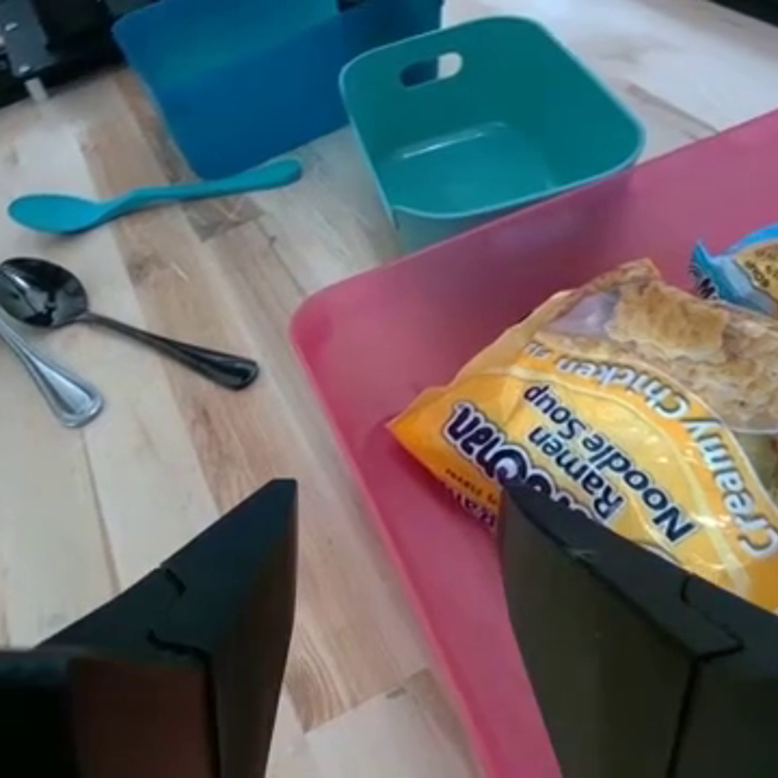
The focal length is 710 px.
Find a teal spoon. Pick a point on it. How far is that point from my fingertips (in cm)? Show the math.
Where the fingertips would meet: pixel (403, 512), depth ≈ 10.9 cm
Teal spoon: pixel (63, 215), depth ≈ 42.3 cm
Forward = object depth - fingertip depth = 42.3 - 10.9 = 31.4 cm
Right of the fingertips ≈ -17.4 cm
Down from the fingertips ≈ -12.6 cm
Total distance = √(forward² + right² + down²) = √(31.4² + (-17.4)² + (-12.6)²) = 38.0 cm
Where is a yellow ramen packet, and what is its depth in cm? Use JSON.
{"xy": [649, 403], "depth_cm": 21.2}
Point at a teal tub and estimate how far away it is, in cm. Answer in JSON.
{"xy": [491, 137], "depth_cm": 39.0}
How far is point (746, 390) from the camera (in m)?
0.202
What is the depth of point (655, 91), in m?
0.394
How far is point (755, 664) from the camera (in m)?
0.056
